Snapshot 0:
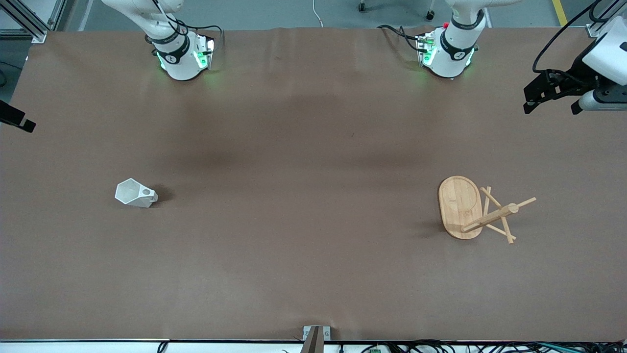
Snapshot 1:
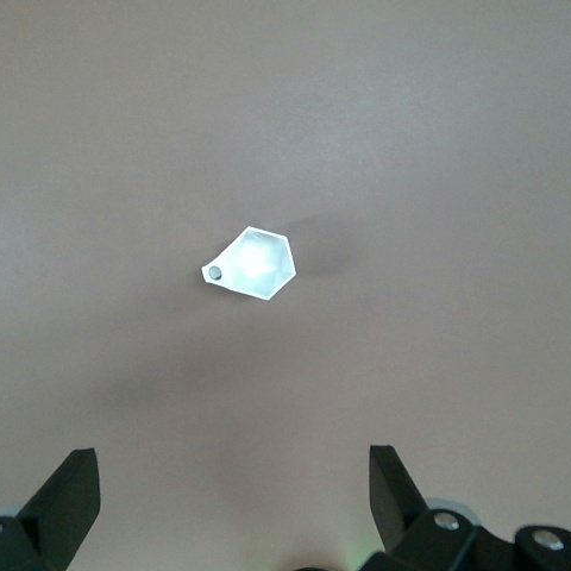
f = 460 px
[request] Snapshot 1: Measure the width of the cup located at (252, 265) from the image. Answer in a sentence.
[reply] A gripper closing on the cup located at (252, 265) needs an opening of about 103 mm.
